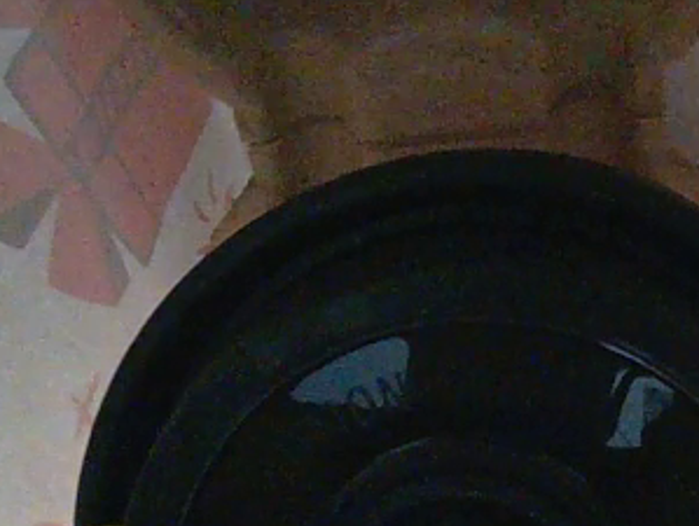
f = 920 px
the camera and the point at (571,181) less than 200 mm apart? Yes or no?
yes
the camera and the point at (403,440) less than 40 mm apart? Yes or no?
no
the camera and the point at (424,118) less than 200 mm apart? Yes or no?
yes
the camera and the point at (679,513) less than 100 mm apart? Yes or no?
yes
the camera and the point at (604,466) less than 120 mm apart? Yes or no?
yes
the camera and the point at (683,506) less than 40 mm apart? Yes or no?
no
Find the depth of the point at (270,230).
about 88 mm
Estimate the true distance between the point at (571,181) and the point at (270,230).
about 29 mm
